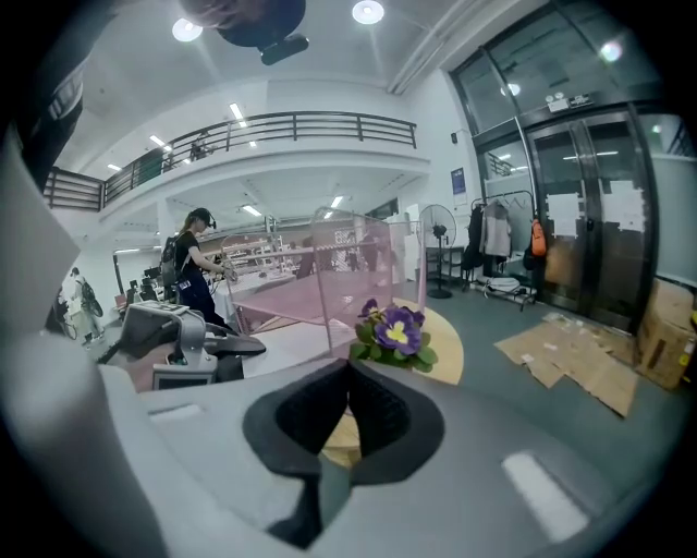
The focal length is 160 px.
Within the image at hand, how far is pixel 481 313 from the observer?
1.745m

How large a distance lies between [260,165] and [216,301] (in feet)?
7.946

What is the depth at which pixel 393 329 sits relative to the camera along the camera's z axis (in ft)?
0.656

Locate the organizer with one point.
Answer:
[359, 267]

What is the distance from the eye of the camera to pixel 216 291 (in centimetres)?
113.7

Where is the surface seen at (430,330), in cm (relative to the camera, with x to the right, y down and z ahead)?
(21.5, 13.8, 40.7)

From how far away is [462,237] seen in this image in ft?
8.505

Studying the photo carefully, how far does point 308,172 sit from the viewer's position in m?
2.725

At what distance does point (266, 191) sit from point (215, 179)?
4.994ft

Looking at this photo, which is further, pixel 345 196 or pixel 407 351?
pixel 345 196

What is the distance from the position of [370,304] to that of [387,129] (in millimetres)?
4170

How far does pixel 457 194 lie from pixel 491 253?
1.269 metres

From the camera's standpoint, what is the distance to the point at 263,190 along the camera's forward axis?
3.413m

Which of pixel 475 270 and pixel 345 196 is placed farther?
pixel 345 196

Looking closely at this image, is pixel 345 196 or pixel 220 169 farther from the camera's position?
pixel 345 196

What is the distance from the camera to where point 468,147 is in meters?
1.956

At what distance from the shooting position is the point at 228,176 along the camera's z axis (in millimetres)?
2152

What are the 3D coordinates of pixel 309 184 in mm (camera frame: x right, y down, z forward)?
(-991, -2307, 3611)

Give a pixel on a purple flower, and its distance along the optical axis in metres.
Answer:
(398,330), 0.198 metres
